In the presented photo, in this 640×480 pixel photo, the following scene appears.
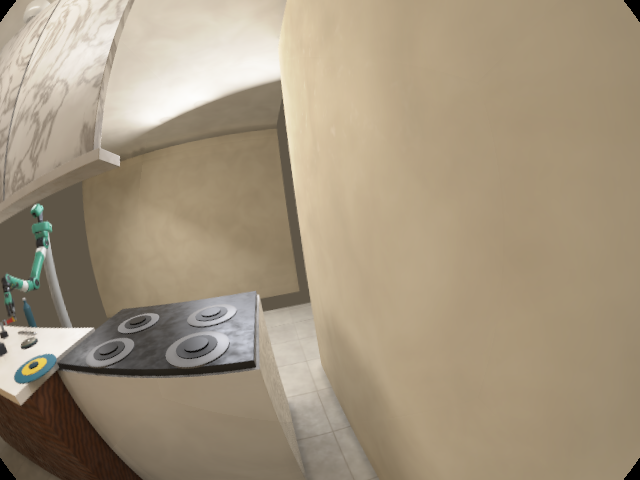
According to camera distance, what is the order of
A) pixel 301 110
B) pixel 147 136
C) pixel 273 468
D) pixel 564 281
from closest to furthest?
pixel 564 281 < pixel 273 468 < pixel 301 110 < pixel 147 136

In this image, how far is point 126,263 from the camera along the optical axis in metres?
2.896

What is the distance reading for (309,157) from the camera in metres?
0.992

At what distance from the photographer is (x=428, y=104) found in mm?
266

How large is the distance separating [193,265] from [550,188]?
12.393ft

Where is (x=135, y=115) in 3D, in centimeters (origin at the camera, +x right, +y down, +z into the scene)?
(-205.3, -138.5, 175.5)

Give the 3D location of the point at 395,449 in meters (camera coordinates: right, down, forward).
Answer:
(0.242, 0.671, 0.505)

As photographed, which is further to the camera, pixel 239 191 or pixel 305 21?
pixel 239 191

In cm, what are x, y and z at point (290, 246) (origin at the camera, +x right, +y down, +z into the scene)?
(-45.2, 10.0, 355.2)

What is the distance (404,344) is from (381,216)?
280mm

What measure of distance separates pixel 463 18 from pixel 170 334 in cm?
114.5

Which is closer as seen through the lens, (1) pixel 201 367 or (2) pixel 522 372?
(2) pixel 522 372

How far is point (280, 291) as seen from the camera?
141.04 inches

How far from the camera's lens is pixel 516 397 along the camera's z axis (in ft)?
0.542

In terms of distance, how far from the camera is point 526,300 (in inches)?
6.77

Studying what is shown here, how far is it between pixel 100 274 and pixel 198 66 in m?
3.734

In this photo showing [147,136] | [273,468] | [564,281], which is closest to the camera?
[564,281]

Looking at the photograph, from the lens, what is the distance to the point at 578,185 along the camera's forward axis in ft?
0.339

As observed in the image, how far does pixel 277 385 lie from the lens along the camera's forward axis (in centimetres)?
94.8

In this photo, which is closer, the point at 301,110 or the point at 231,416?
the point at 231,416

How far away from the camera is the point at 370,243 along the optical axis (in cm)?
54.8

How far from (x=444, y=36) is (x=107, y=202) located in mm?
4484

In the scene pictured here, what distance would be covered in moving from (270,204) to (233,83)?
1876 millimetres
